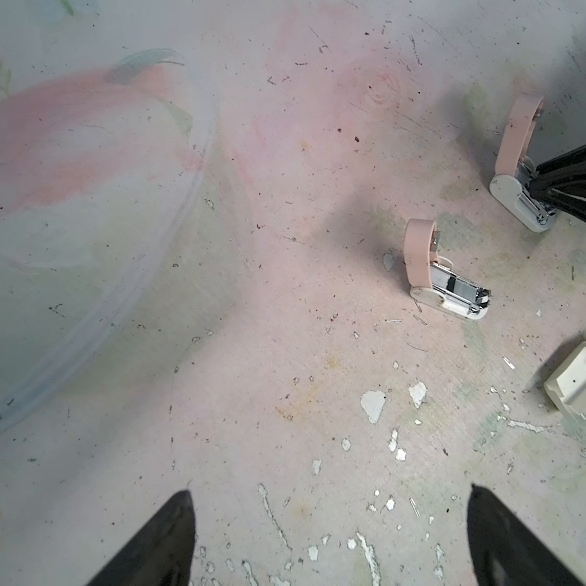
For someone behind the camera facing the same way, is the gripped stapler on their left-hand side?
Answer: No
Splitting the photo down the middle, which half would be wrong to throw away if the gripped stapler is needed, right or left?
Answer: Right
